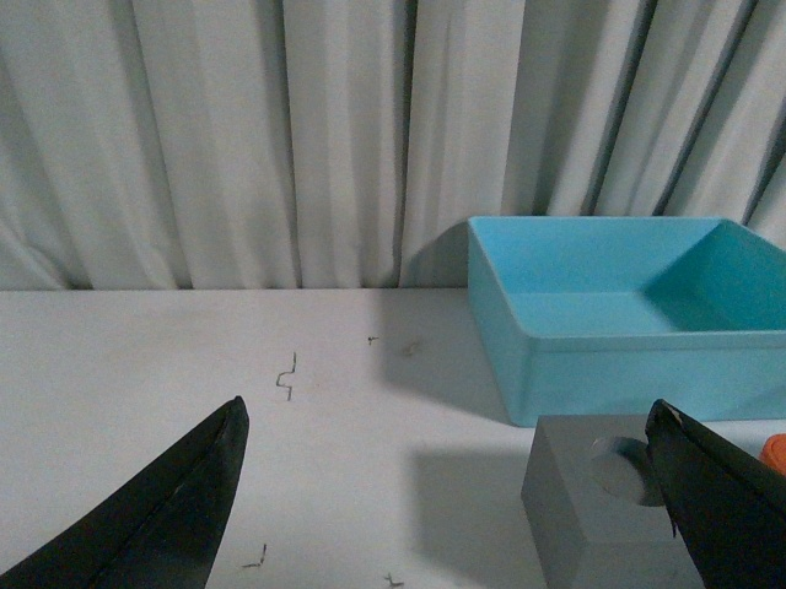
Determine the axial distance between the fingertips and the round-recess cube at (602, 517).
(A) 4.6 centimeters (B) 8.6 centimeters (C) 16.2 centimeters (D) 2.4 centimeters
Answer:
B
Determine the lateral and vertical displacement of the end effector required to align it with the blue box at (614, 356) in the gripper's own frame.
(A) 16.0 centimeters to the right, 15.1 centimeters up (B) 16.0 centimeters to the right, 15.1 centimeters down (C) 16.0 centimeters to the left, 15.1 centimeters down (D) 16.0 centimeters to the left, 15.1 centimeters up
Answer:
B
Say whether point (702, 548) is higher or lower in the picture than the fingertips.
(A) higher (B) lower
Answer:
B
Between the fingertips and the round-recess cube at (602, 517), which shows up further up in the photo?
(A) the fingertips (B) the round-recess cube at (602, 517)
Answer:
A
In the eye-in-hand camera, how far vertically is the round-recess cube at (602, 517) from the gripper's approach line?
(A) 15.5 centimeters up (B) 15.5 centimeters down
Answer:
B
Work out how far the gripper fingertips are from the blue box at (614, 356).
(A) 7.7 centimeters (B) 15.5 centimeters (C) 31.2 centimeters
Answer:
C
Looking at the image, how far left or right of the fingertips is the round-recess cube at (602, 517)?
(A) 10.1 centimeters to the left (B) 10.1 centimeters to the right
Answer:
B
